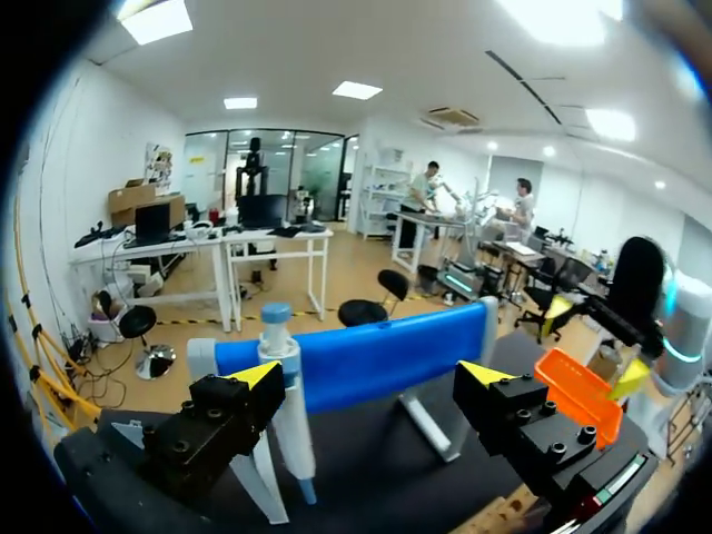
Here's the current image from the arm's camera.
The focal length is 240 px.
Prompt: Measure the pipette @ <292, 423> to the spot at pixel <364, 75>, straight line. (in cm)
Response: About 341.5 centimetres

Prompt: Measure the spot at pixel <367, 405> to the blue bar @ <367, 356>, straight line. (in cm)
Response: About 28.2 centimetres

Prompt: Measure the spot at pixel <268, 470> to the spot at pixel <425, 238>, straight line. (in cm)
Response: About 449.4 centimetres

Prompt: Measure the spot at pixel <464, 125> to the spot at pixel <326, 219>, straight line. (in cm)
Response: About 400.3 centimetres

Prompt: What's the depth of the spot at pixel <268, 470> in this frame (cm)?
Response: About 23.5 centimetres

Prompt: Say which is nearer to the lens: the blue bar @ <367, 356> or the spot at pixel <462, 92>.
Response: The blue bar @ <367, 356>

